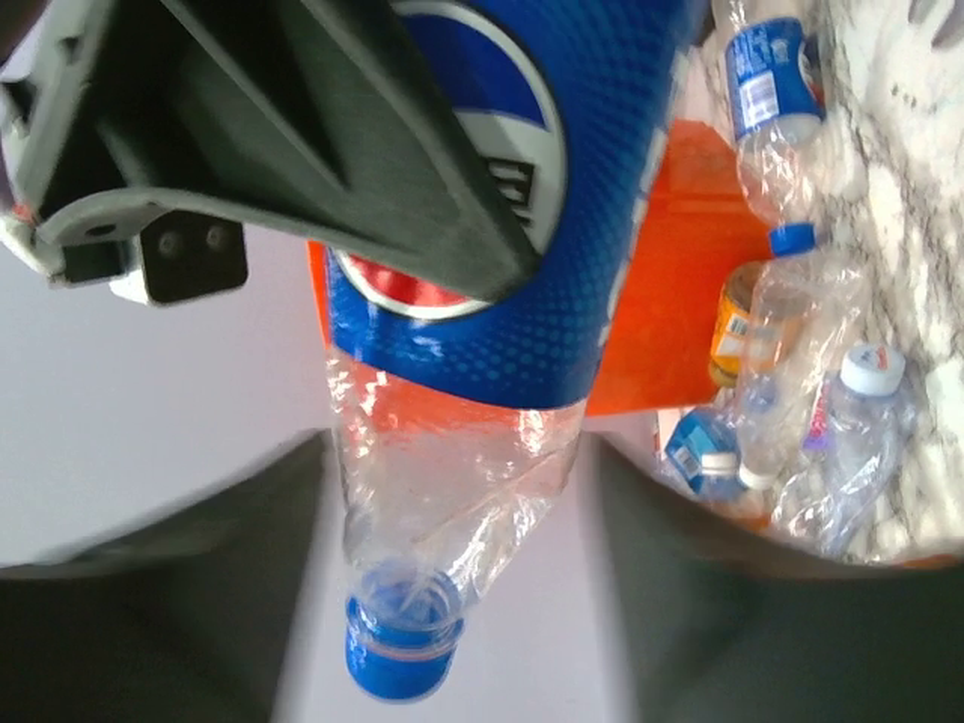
If the wrist camera rolled 180 degrees about its lens axis, on which side of the blue Pepsi label at pixel <771, 59> would the blue cap at pixel <402, 633> appear, right or left?
Right
Tearing strips off a print of this image starting at its bottom, which of the blue cap at pixel <402, 633> or the blue Pepsi label at pixel <771, 59> is torn away first?
The blue cap
For an arm entering from the left edge of the camera's view, which of the blue Pepsi label at pixel <771, 59> or the blue cap at pixel <402, 633> is first in line?
The blue cap
Does the blue Pepsi label at pixel <771, 59> fail to be nearer the camera than the blue cap at pixel <402, 633>?
Yes
